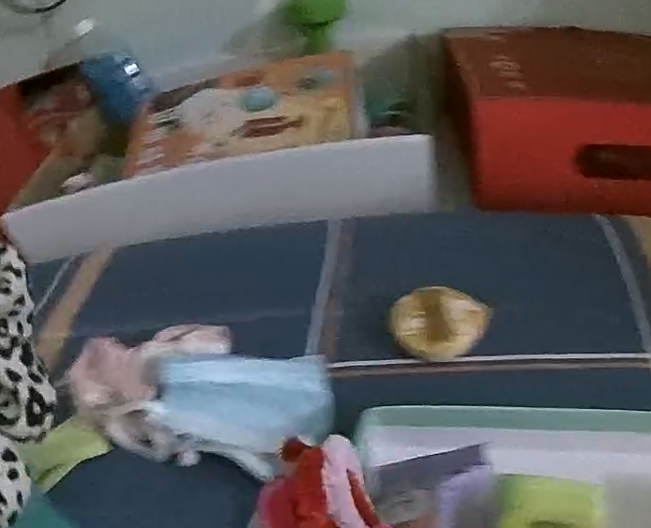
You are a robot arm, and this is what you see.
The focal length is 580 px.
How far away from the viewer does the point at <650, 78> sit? Maybe 20.1 in.
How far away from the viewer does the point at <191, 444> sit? Estimated at 10.8 in.
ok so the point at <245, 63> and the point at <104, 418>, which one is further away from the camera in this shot That's the point at <245, 63>.
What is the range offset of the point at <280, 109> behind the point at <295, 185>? Just about 3.1 in.
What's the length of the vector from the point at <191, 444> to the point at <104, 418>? Approximately 2.6 in.
